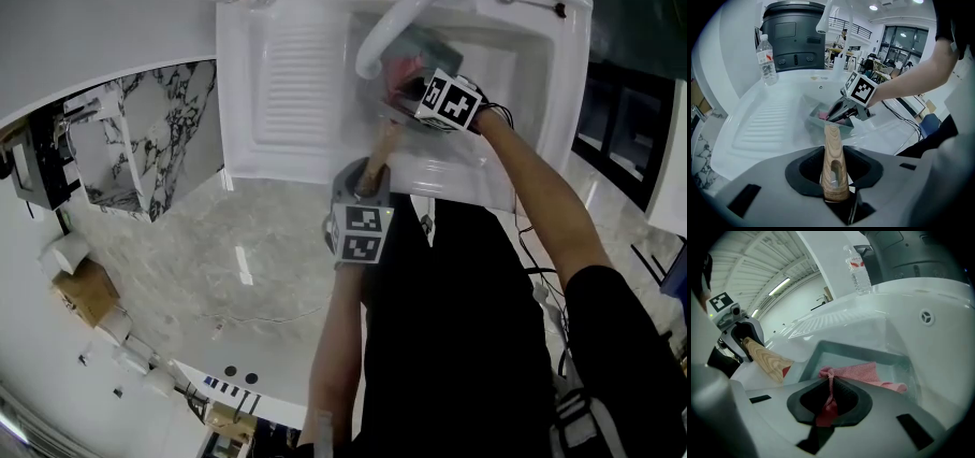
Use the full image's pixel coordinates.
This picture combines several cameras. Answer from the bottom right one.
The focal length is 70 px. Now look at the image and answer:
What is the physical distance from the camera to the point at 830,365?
0.431 ft

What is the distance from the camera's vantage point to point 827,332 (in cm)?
16.4

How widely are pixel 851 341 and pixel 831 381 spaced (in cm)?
10.7

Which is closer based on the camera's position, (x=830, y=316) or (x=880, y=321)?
(x=880, y=321)

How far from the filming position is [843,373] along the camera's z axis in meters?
0.117

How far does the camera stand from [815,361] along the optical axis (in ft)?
0.414

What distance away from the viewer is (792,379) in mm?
81

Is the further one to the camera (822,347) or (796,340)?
(796,340)

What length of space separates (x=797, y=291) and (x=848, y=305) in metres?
4.186

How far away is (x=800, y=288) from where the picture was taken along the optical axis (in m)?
2.813

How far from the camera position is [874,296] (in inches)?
6.72

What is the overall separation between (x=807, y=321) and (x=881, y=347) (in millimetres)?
300

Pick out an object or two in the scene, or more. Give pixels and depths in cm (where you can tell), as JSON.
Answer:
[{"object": "pink mesh scrubber", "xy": [857, 371]}, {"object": "pan", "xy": [846, 350], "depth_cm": 13.3}, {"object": "handle", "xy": [766, 359]}]

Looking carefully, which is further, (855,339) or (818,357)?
(855,339)

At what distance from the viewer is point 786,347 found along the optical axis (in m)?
0.162

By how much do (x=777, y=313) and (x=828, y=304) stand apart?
182.22 inches

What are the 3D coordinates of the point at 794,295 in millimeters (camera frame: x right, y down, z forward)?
(-2115, -2633, 2951)

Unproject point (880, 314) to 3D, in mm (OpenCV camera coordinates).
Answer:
(136, -82, 156)
